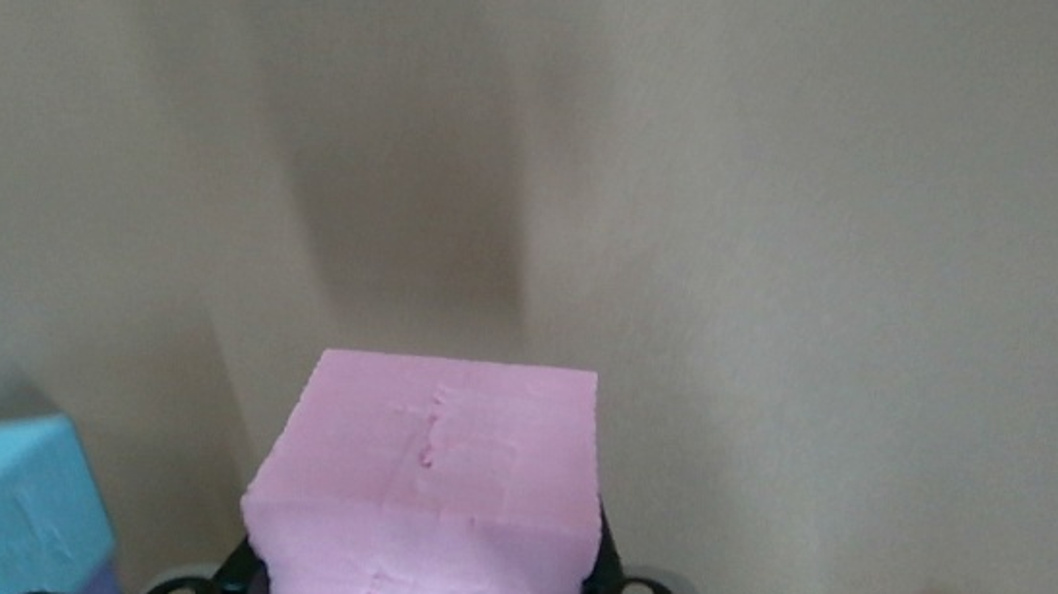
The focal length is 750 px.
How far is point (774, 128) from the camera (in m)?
0.234
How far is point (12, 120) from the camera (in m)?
0.262
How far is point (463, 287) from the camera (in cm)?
26.1
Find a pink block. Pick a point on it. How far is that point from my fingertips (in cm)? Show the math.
Where the fingertips would meet: pixel (436, 554), depth ≈ 16.4 cm
Pink block: pixel (420, 505), depth ≈ 12.1 cm
Forward = object depth − fingertip depth = 12.1 − 16.4 = -4.3 cm
Right of the fingertips ≈ 0.0 cm
Down from the fingertips ≈ -2.4 cm
Total distance = √(forward² + right² + down²) = √((-4.3)² + 0.0² + (-2.4)²) = 4.9 cm
